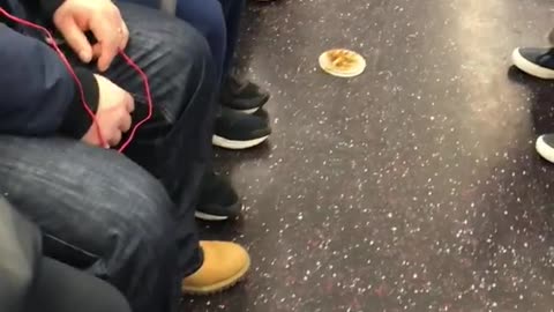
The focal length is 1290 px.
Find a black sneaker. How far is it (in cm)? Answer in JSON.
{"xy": [240, 130], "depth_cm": 284.3}
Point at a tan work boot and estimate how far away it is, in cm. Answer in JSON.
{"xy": [217, 268], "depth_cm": 245.7}
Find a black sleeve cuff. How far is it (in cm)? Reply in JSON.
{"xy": [76, 108], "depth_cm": 201.9}
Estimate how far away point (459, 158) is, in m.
2.90
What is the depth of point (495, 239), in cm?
267.6
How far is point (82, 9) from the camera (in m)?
2.17
